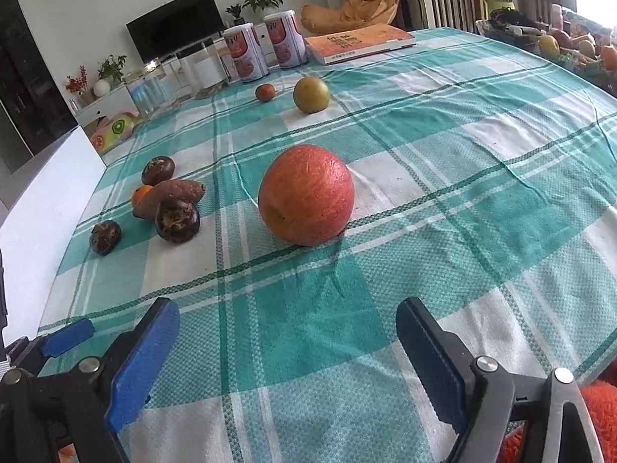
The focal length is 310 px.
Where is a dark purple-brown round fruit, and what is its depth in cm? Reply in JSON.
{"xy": [107, 233], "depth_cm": 29.1}
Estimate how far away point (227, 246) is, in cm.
24.9
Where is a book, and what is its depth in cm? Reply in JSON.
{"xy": [331, 48], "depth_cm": 53.0}
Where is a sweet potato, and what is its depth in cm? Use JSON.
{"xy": [181, 189], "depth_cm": 28.2}
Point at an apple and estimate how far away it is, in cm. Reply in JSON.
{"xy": [307, 196], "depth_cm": 18.7}
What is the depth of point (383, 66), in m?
0.46
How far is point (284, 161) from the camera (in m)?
0.20
